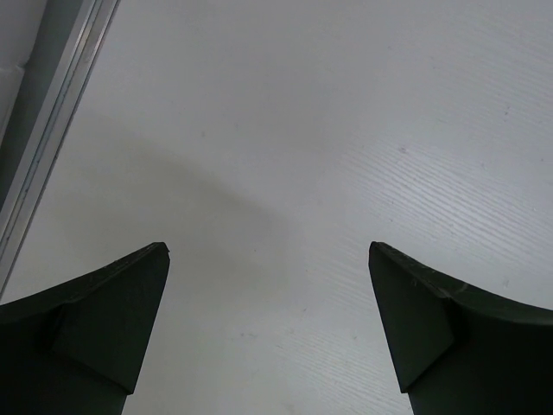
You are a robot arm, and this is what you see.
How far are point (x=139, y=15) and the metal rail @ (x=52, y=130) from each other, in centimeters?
11.8
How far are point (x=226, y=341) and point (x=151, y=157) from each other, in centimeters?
16.3
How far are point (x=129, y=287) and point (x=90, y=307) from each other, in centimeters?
2.3
